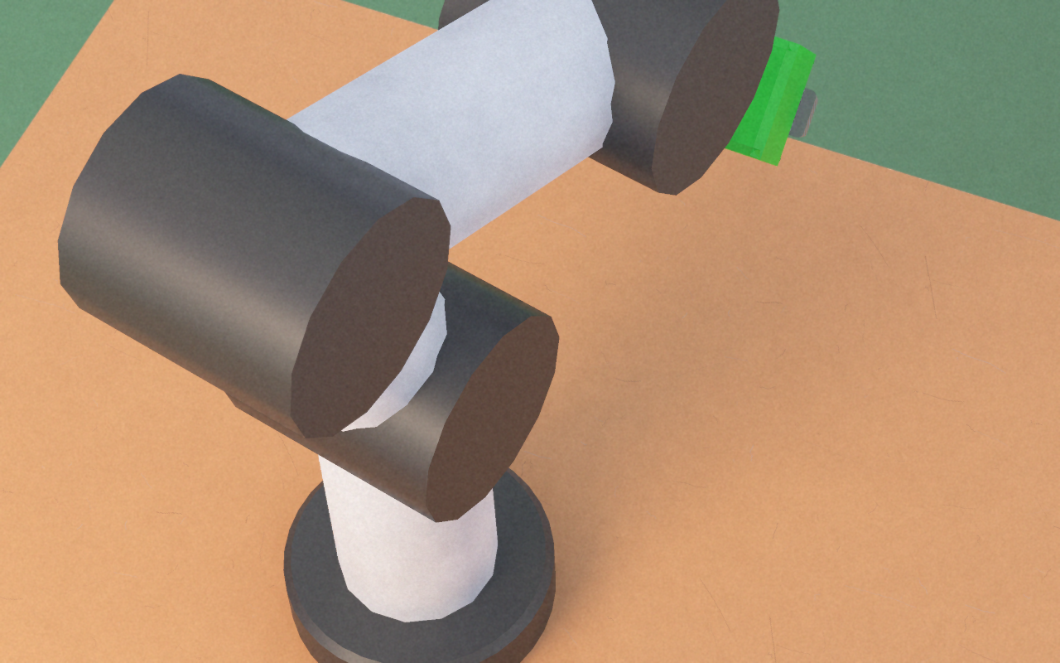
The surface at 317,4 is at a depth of 1.5 m.
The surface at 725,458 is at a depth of 1.4 m.
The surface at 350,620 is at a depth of 1.3 m.
